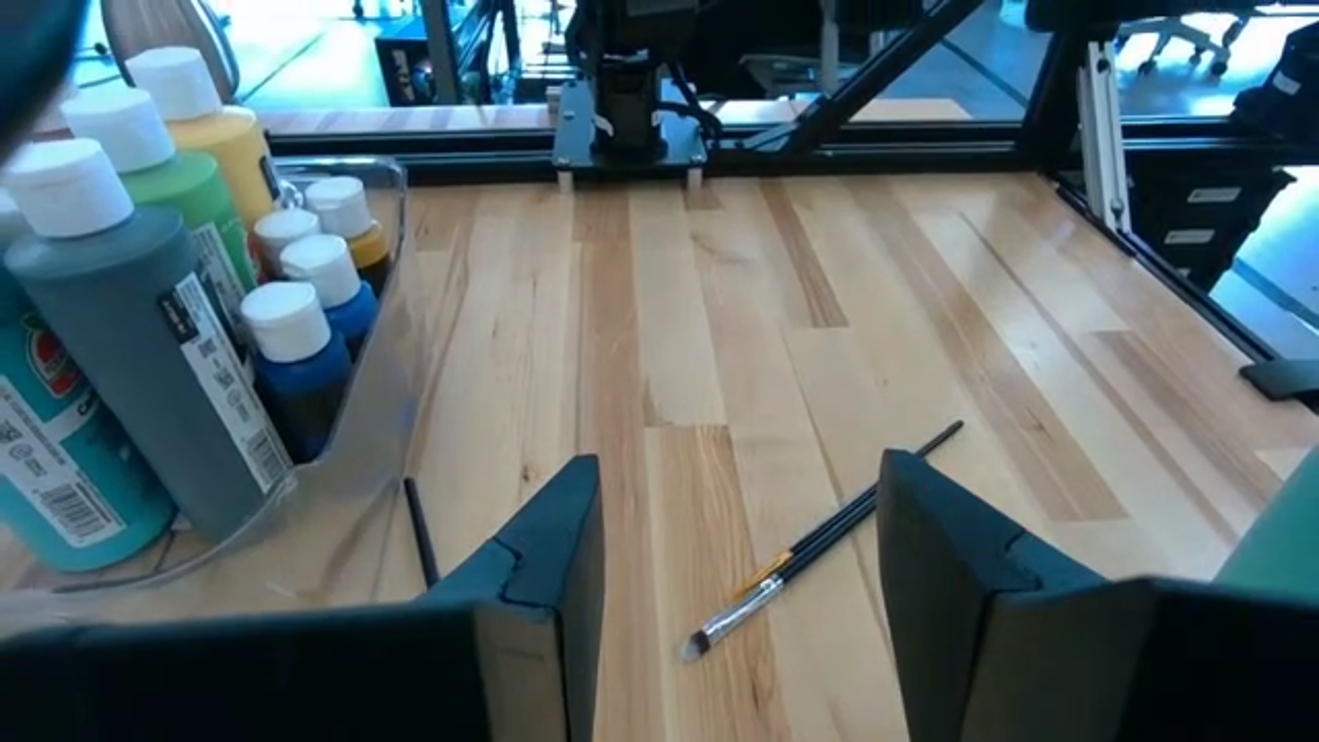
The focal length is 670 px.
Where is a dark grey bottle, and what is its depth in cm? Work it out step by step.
Pixel: (104, 268)
Edges: (85, 372), (201, 289)
Apparent size = √((201 - 85)² + (372 - 289)²) = 143 px
Actual size ≈ 4.8 cm
Depth = focal length × actual size / apparent size = 670 × 4.8 / 143 = 22.5 cm
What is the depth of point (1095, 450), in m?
0.334
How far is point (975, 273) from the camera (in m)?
0.456
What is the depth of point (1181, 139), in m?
0.586
